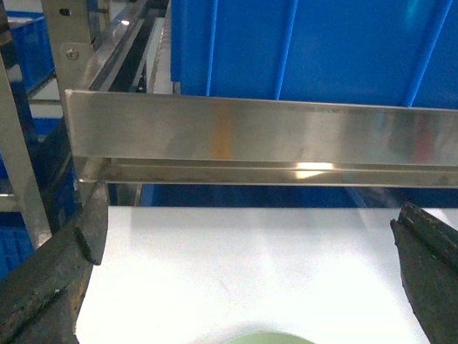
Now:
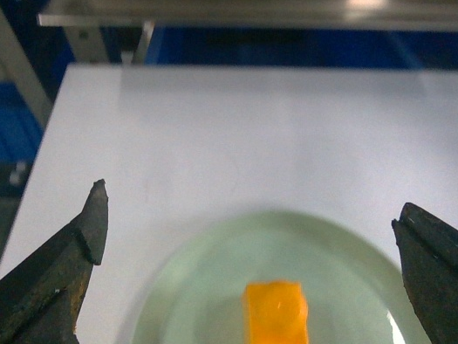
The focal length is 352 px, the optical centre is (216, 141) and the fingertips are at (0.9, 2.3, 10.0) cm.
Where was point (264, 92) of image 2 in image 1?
[244, 227]
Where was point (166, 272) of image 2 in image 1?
out of view
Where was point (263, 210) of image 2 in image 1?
[255, 333]
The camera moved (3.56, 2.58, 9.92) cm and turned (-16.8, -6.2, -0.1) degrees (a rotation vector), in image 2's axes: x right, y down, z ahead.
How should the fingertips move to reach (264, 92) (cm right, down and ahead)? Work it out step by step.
In image 1: (244, 227)
Lens distortion: small
With the camera's turn undone = (244, 227) rotated by (16.8, 6.2, 0.1) degrees = (282, 123)
Parallax in y = 123 - 92 = 31 px
Pixels from centre = 123 - 141 = -18 px
Depth = (focal length × move down - pixels from centre × move ahead) / parallax = (352 × 2.58 - (-18) × 9.92) / 31 = (908.16 - (-178.56)) / 31 = 1086.72 / 31 = 35.1 cm
Right of the camera = (x - centre x) × depth / focal length = (264 - 216) × 35.1 / 352 = 4.8 cm
Down from the camera = (y - centre y) × depth / focal length = (92 - 141) × 35.1 / 352 = -4.9 cm
From the fingertips = (right, down, depth) - fingertips = (4.8, -4.9, 35.1) - (0.9, 2.3, 10.0) = (3.9, -7.2, 25.1) cm
Between the fingers? no
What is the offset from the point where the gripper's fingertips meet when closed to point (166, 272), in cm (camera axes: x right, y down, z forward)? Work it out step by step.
In image 1: out of view, so can't triangulate
Estimated depth ≈ 22.6 cm
Right of the camera = (x - centre x) × depth / focal length = (166 - 216) × 22.6 / 352 = -3.2 cm
Down from the camera = (y - centre y) × depth / focal length = (272 - 141) × 22.6 / 352 = 8.4 cm
From the fingertips = (right, down, depth) - fingertips = (-3.2, 8.4, 22.6) - (0.9, 2.3, 10.0) = (-4.1, 6.1, 12.6) cm
Between the fingers? no
